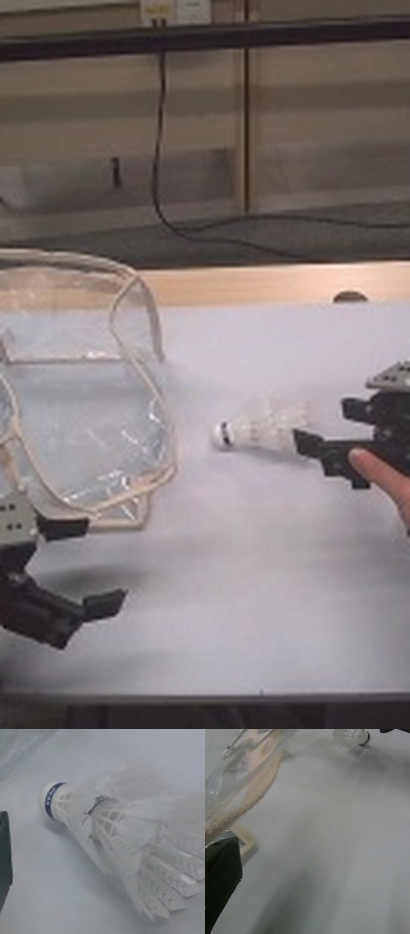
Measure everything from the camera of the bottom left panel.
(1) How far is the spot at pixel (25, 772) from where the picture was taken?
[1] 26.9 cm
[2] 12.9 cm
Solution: [1]
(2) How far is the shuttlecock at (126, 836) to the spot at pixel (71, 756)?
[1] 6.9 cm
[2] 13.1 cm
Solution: [2]
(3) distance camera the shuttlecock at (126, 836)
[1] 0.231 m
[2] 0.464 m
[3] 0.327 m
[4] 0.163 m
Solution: [4]
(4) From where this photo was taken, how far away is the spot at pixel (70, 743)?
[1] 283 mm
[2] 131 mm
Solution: [1]
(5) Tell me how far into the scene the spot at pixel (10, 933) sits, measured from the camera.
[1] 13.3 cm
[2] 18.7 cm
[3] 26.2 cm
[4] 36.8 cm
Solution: [2]
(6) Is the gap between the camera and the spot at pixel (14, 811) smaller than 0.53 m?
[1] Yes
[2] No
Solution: [1]
